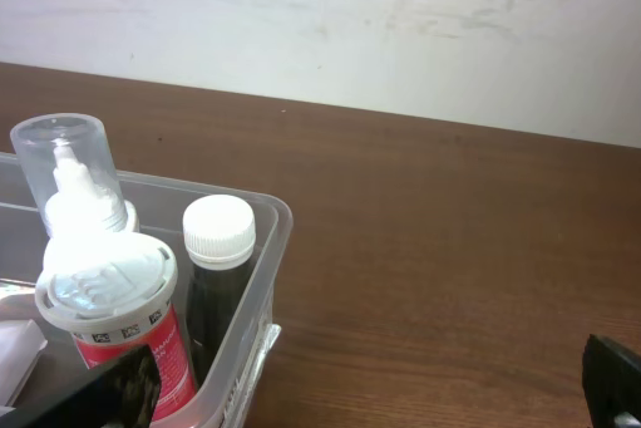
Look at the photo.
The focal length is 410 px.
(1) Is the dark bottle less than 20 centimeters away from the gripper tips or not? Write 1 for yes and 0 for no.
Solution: 1
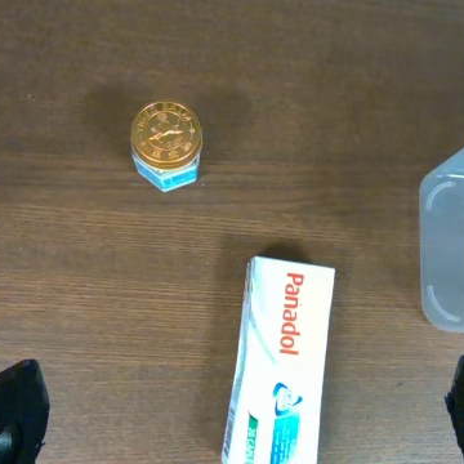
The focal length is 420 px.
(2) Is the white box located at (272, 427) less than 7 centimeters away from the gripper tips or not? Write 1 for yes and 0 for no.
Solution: 0
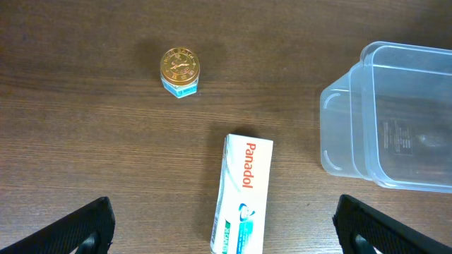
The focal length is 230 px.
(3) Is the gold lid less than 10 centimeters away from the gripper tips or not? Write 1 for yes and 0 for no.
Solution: 0
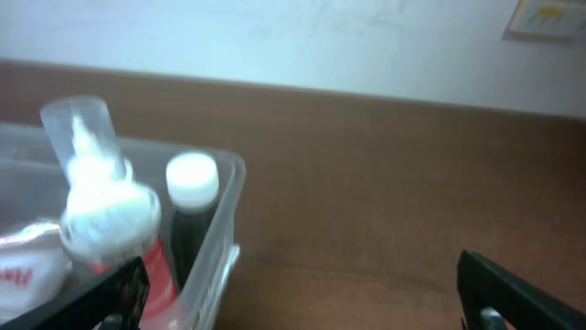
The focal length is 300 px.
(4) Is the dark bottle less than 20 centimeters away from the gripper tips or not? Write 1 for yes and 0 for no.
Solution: 1
